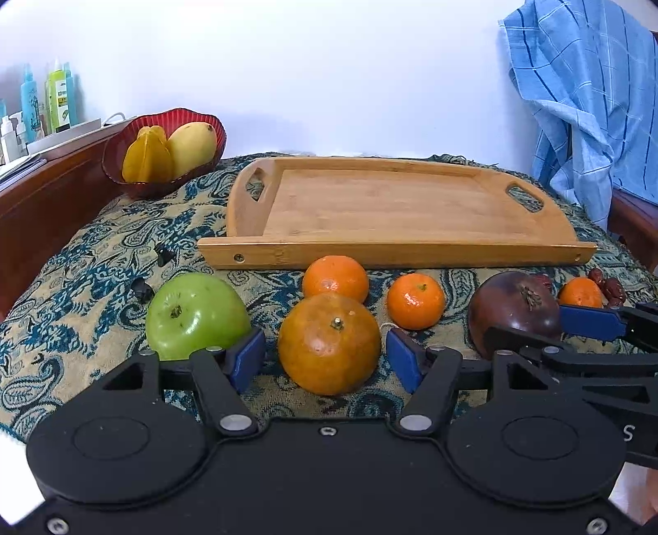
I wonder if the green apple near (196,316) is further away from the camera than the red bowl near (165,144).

no

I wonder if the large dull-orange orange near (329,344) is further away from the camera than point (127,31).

no

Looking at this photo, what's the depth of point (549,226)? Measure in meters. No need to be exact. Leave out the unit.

0.28

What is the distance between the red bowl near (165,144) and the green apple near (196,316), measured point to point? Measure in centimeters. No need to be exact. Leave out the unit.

34

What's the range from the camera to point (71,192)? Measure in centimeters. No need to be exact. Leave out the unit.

35

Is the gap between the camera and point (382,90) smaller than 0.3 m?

no

